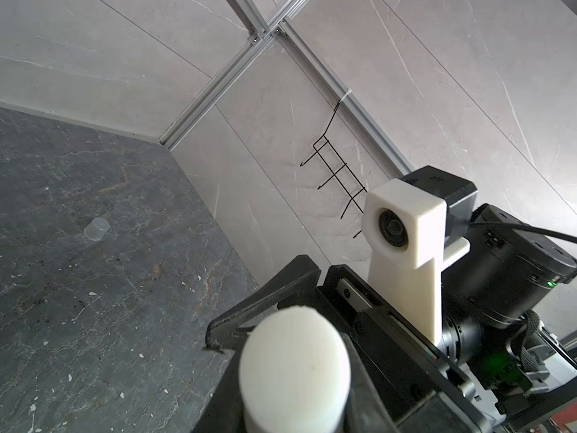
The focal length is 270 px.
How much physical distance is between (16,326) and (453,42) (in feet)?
2.977

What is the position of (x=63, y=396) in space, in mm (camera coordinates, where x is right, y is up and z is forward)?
(-238, -178, 305)

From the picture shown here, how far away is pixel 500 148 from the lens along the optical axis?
1.976 feet

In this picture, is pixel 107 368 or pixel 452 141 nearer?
pixel 107 368

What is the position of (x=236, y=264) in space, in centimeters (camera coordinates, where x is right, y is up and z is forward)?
(-13.4, -11.5, 71.6)

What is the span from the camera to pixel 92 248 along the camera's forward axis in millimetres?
428

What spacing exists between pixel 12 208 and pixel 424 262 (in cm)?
50.0

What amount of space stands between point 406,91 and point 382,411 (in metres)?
0.730

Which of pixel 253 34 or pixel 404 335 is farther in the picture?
pixel 253 34

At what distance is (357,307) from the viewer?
0.579ft

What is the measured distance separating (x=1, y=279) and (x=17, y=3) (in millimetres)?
366

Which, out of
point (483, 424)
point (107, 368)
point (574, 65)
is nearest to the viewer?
point (483, 424)

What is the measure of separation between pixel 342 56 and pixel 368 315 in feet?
2.330

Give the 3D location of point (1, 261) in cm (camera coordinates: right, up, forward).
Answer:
(-33.6, -4.8, 32.9)

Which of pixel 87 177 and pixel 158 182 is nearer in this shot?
pixel 87 177

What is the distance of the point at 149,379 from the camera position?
0.384 metres

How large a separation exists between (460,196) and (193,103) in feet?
2.675

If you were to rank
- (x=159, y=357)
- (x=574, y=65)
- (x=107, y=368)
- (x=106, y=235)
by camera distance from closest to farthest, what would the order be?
(x=107, y=368) < (x=159, y=357) < (x=106, y=235) < (x=574, y=65)

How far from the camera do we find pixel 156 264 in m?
0.510

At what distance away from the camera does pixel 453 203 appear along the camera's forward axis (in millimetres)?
119

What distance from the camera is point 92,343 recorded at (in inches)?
13.97

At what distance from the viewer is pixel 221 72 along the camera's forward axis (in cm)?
75.8

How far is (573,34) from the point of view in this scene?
0.544 metres
